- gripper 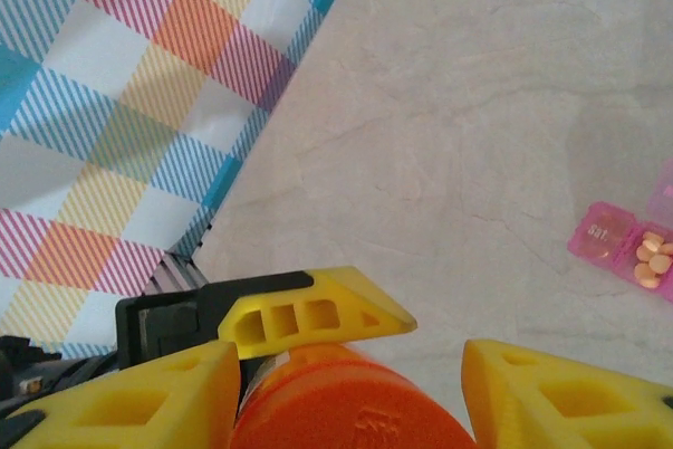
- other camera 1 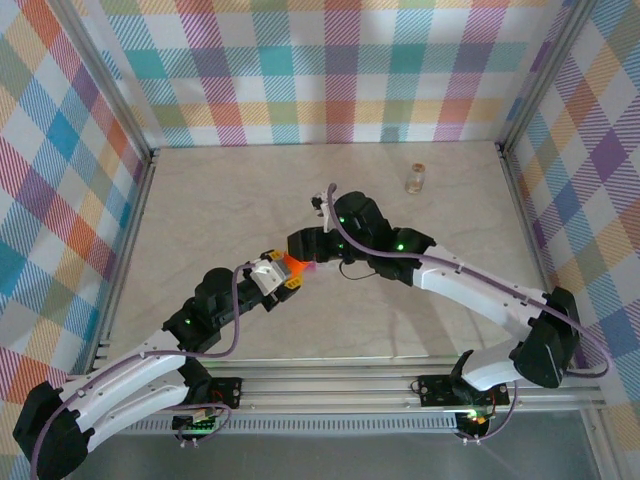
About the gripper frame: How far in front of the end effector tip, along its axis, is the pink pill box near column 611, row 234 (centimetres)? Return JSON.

{"answer_cm": 17}

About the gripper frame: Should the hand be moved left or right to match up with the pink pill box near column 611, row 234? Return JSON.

{"answer": "right"}

